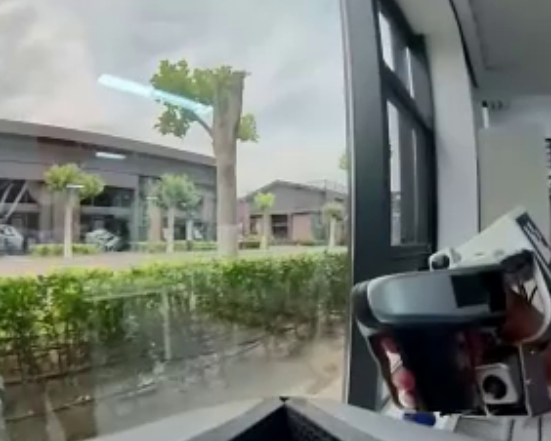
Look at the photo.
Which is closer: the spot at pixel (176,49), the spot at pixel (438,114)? The spot at pixel (176,49).
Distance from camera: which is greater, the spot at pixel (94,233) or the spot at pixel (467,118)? The spot at pixel (467,118).
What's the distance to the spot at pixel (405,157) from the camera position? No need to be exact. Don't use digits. One hundred forty centimetres.
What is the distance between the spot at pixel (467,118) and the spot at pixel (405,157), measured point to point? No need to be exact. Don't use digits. Fifty-five centimetres.
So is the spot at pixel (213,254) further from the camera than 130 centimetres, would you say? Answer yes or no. No.
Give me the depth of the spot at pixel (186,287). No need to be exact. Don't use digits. Sixty-five centimetres.
